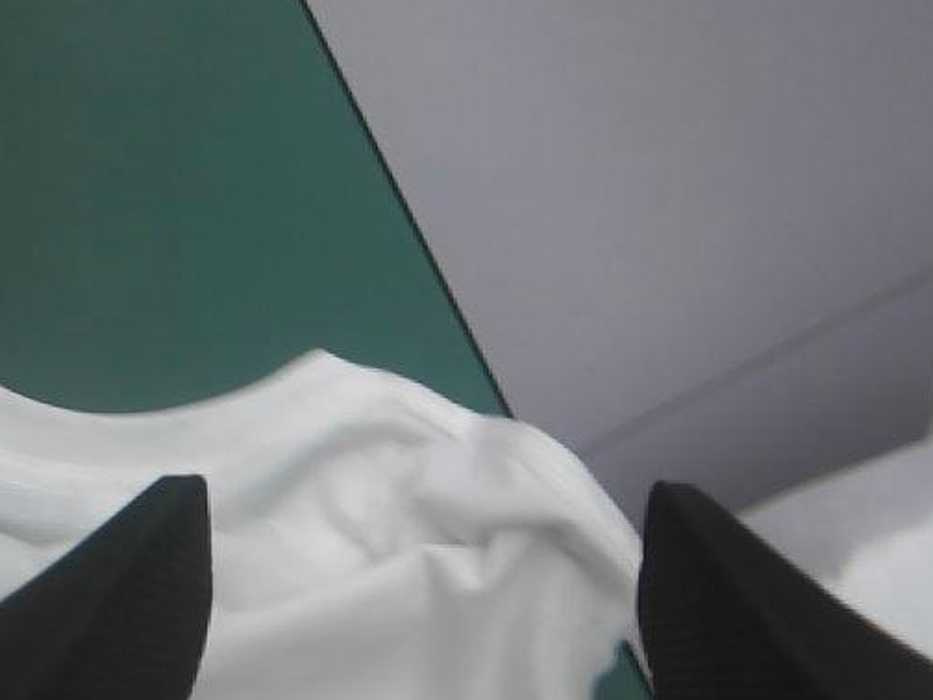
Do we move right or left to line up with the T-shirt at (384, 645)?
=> It's left for the T-shirt at (384, 645).
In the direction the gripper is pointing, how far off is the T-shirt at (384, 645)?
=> Approximately 13.7 cm.
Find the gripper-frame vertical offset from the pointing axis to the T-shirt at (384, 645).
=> You'd move 13.6 cm down.
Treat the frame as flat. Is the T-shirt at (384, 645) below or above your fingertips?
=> The T-shirt at (384, 645) appears below the fingertips in the frame.
